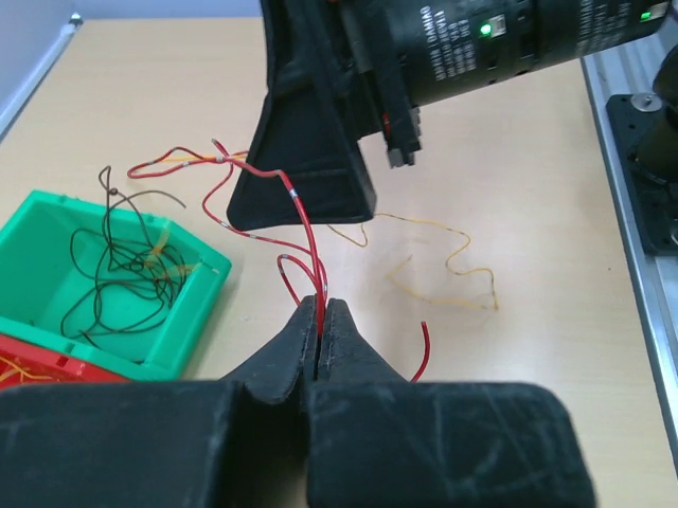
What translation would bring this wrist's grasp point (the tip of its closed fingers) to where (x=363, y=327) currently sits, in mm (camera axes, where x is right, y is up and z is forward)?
(25, -42, 208)

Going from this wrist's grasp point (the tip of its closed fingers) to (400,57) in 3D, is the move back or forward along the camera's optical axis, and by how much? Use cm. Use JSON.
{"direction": "forward", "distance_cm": 2.2}

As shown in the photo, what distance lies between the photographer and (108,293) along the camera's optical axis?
1.288 feet

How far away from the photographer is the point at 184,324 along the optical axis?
0.329 metres

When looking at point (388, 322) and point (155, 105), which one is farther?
point (155, 105)

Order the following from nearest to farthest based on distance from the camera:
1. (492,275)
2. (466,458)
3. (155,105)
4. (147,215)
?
(466,458)
(147,215)
(492,275)
(155,105)

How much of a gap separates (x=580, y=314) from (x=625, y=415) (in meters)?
0.081

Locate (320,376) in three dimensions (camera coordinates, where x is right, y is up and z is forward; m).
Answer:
(-0.004, -0.023, 0.080)

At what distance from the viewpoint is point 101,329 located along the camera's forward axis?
0.374 meters

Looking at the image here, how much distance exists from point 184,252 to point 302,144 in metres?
0.220

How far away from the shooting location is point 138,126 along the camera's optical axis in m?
0.507

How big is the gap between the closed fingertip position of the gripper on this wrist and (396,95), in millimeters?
92

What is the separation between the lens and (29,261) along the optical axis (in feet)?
1.183

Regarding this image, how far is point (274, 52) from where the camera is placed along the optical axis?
145 mm

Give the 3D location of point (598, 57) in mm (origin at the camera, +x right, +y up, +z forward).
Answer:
(310, 245, 497)

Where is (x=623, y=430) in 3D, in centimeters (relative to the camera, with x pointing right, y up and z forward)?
(20.7, -12.5, 30.2)

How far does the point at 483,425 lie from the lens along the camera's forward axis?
3.2 centimetres

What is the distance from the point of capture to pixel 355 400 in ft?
0.110

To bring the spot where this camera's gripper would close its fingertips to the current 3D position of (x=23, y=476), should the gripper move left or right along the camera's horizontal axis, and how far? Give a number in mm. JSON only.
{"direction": "left", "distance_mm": 18}

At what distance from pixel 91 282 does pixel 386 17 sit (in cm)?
37.3

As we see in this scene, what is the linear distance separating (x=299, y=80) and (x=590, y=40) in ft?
0.388

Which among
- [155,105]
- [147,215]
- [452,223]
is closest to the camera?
[147,215]

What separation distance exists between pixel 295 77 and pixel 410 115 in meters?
0.053

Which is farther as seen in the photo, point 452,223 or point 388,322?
point 452,223

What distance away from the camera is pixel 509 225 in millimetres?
393

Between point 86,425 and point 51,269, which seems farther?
point 51,269

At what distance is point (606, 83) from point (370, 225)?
0.333 meters
